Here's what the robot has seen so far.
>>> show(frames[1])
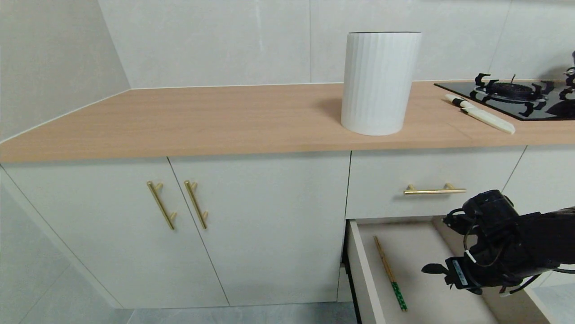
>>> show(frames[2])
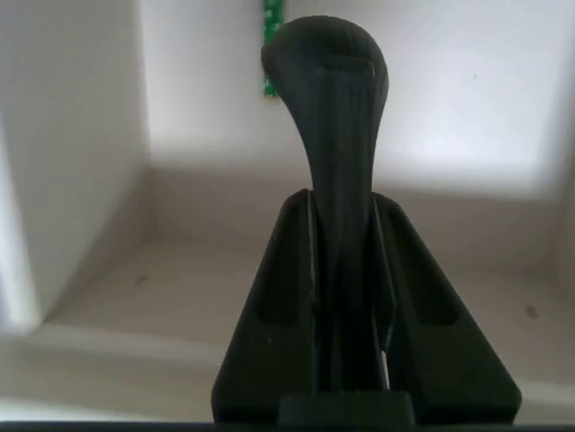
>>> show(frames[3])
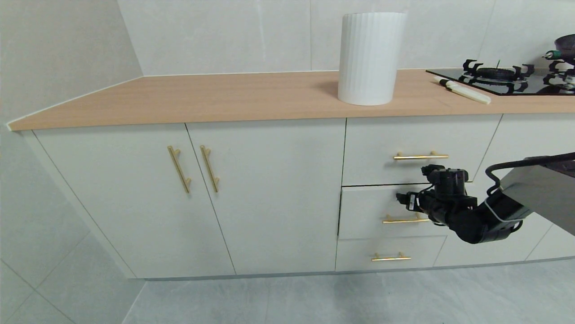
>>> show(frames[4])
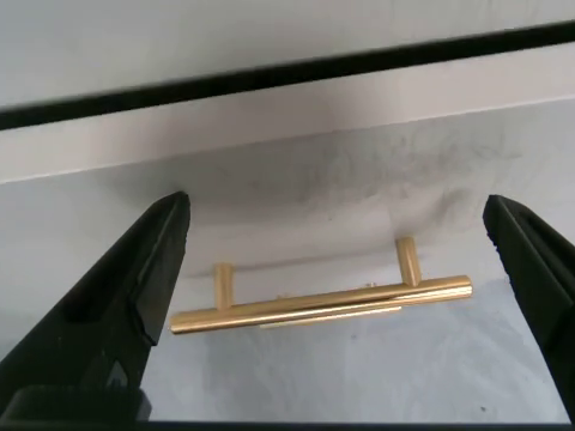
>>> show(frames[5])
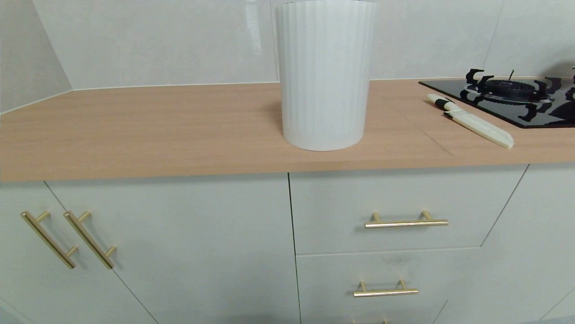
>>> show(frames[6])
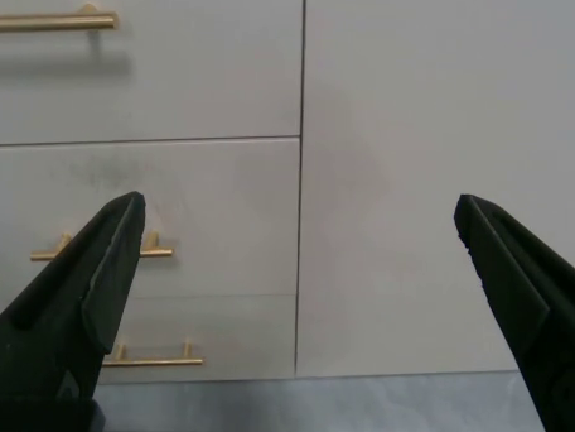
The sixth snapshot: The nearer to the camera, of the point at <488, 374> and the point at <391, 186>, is the point at <391, 186>.
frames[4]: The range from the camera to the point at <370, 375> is 60 centimeters.
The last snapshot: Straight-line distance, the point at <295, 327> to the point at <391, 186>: 27 centimeters.
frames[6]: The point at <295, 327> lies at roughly 58 centimeters from the camera.
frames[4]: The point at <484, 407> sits 56 centimeters from the camera.
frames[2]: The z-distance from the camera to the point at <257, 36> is 28 centimeters.
